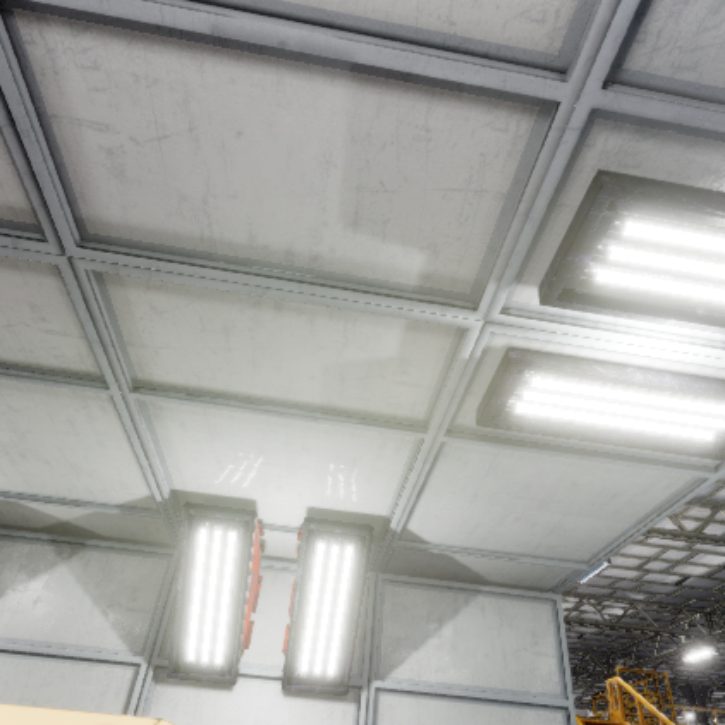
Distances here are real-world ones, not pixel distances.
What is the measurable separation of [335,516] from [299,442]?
1.18m

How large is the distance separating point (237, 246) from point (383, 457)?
190cm

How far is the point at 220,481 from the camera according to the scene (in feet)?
14.3

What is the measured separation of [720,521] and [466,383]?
14918 mm

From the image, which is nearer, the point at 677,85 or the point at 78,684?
the point at 677,85

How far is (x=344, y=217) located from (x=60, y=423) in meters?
2.71

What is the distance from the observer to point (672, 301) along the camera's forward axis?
2.52 metres

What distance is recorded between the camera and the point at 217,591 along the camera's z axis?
459 cm

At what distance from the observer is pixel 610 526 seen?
4.41 m

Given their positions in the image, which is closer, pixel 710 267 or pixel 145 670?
pixel 710 267

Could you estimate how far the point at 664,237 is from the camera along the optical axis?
7.43 feet

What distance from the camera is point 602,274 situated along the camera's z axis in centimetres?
243

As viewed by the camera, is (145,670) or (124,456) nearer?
(124,456)

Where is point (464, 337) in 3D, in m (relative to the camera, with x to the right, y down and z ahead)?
(0.53, -0.11, 2.85)

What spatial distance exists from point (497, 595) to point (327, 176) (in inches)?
189

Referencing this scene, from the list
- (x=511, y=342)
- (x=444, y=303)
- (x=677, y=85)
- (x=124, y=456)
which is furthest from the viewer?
(x=124, y=456)

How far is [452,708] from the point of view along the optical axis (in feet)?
15.6

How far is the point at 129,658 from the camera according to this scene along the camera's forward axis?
470 cm

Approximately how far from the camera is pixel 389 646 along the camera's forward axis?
5.06 m

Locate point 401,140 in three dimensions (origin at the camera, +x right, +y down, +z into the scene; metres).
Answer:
(0.15, -0.81, 2.17)

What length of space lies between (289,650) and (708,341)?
3.99m

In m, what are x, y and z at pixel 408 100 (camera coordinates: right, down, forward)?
(0.16, -0.91, 2.07)

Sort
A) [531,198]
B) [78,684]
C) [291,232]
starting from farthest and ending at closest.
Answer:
[78,684] → [291,232] → [531,198]
